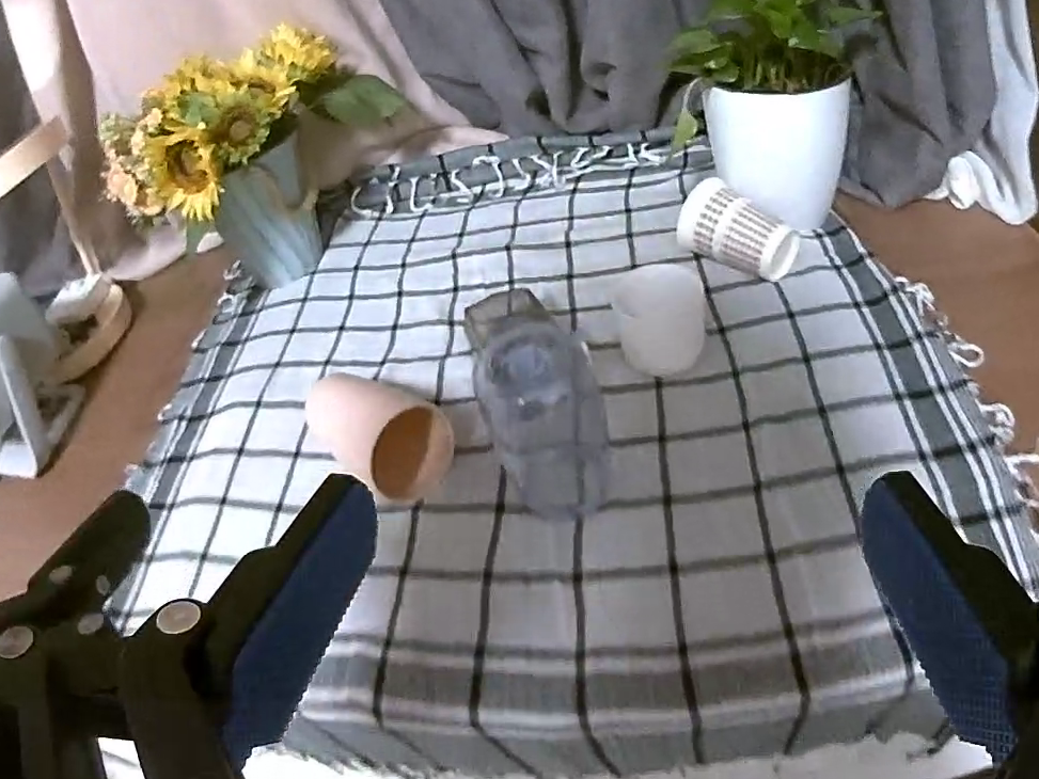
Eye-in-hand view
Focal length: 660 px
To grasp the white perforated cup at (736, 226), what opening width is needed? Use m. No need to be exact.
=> Around 0.06 metres
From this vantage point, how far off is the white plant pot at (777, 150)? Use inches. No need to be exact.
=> Around 22 inches
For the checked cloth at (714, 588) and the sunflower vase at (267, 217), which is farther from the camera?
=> The sunflower vase
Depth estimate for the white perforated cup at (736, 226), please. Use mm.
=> Around 558 millimetres
